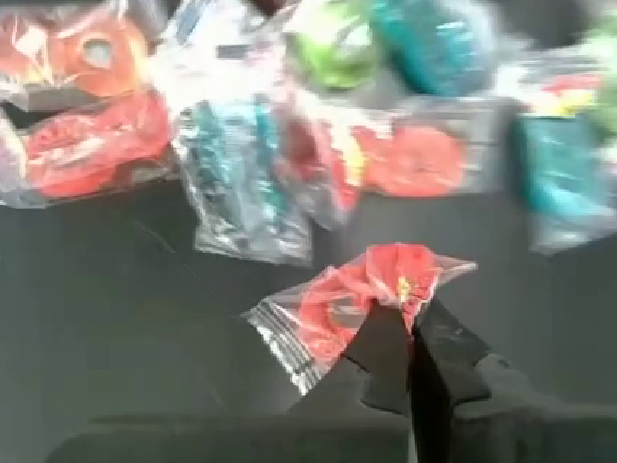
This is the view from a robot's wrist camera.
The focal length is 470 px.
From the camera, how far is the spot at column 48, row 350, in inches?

6 in

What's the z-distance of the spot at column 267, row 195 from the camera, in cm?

15 cm

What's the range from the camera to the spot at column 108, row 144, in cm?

14 cm

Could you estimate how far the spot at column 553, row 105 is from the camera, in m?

0.15 m

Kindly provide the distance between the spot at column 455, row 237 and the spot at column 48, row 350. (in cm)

14 cm

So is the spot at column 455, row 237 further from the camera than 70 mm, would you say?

yes

